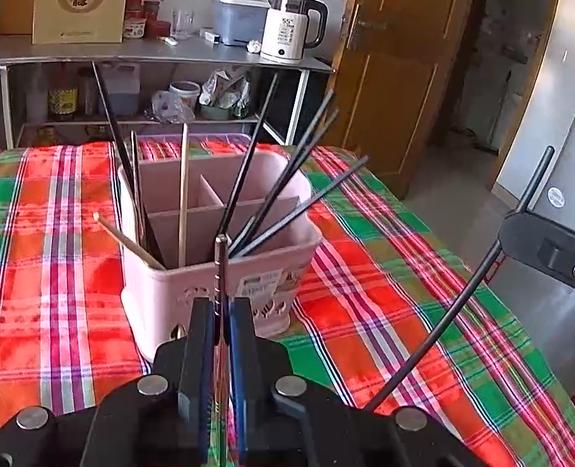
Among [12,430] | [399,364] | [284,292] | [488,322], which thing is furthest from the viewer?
[488,322]

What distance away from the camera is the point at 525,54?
3.110 meters

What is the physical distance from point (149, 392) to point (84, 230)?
1.250ft

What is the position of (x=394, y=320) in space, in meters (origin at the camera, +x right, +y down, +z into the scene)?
(0.120, 0.095, 0.410)

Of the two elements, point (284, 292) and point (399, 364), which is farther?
point (399, 364)

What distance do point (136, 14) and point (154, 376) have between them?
58.68 inches

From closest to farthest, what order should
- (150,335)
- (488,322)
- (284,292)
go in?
(150,335), (284,292), (488,322)

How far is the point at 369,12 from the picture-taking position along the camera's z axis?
1259 millimetres

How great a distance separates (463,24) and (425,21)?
36.1cm

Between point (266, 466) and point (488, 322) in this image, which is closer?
point (266, 466)

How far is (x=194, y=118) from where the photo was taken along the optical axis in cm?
149.9

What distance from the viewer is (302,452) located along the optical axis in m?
0.068

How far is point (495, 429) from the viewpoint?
31.9cm

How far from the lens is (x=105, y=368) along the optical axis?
0.276 metres

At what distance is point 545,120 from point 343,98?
189.2 cm

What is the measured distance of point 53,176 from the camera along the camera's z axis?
1.496ft

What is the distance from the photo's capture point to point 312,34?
48.21 inches

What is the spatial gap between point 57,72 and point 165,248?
1.282 metres

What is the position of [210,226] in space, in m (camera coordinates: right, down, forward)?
(-0.059, -0.005, 0.295)

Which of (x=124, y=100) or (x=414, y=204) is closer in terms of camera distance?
(x=124, y=100)

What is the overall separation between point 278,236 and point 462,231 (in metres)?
2.124

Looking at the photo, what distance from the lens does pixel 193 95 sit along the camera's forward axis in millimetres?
1458

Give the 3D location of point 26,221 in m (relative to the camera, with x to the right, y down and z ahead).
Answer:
(-0.303, -0.011, 0.380)
